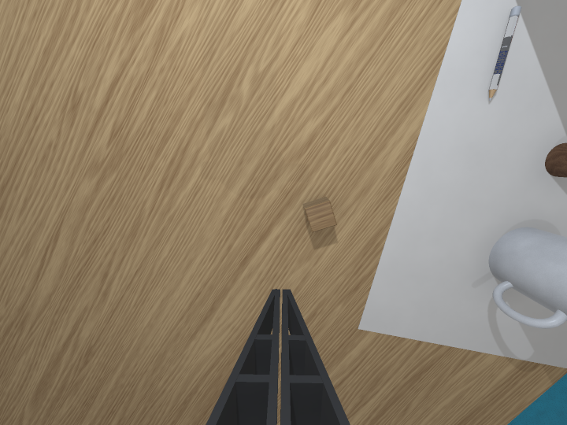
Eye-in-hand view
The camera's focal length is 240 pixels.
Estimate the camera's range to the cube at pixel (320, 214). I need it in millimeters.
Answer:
~302mm
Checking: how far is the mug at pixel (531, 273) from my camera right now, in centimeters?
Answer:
~28.5cm
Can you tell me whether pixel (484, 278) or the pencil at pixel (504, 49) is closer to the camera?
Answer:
The pencil at pixel (504, 49)
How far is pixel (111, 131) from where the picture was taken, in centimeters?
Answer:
~31.5cm
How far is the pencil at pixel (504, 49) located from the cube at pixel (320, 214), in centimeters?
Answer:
~28.6cm
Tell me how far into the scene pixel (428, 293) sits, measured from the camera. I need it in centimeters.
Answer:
~36.0cm
